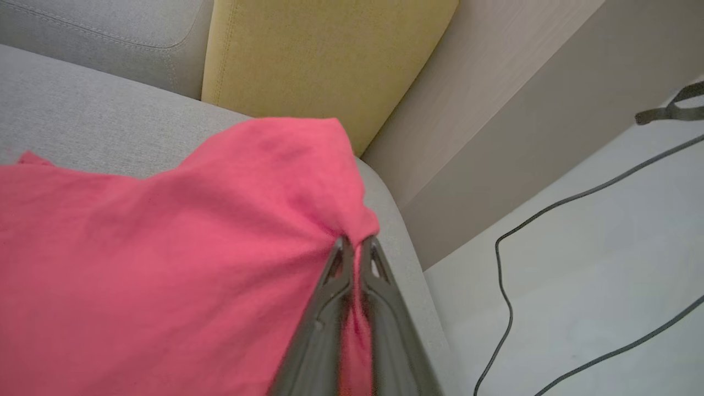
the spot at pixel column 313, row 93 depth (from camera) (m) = 0.41
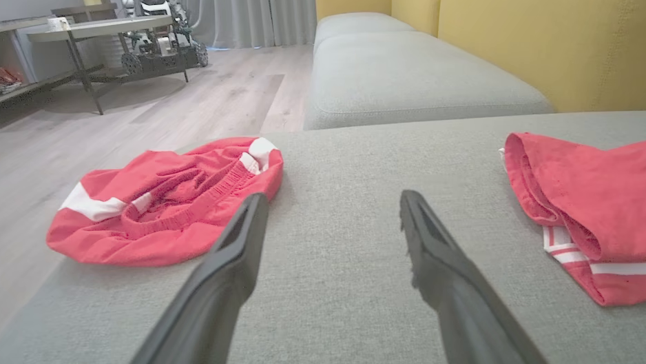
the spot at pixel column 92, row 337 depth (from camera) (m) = 0.25
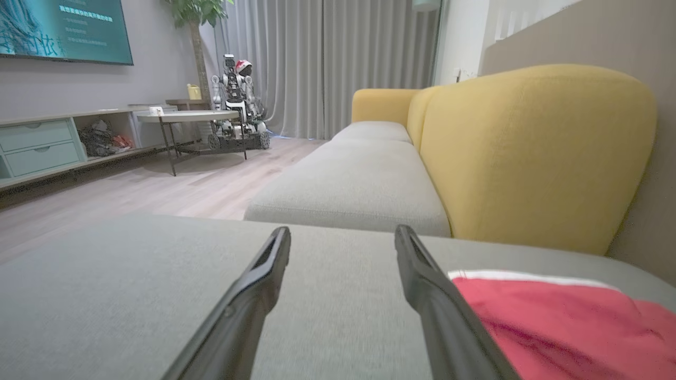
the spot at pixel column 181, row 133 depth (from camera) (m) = 3.12
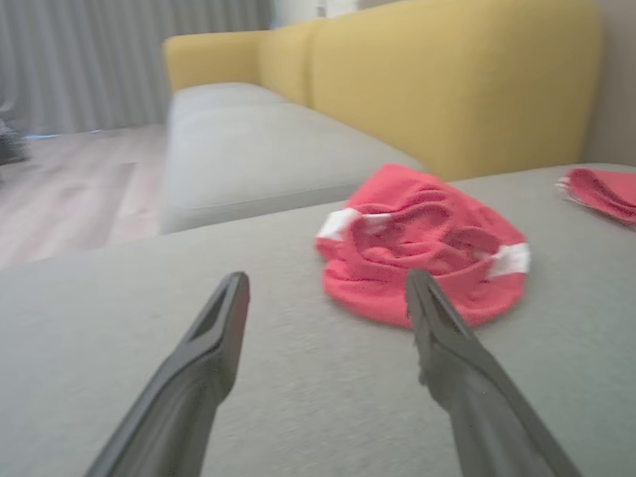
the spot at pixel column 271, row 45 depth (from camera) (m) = 2.34
